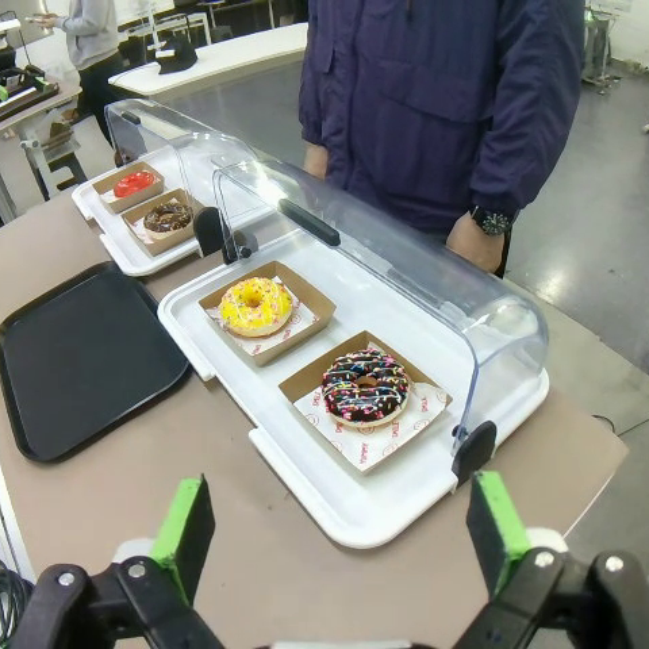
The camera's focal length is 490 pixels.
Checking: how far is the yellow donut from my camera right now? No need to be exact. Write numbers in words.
Six hundred thirty-seven millimetres
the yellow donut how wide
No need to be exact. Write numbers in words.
Ninety millimetres
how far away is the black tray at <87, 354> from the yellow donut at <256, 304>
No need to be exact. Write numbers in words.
Two hundred fifty-eight millimetres
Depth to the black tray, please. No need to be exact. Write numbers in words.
Six hundred forty-three millimetres
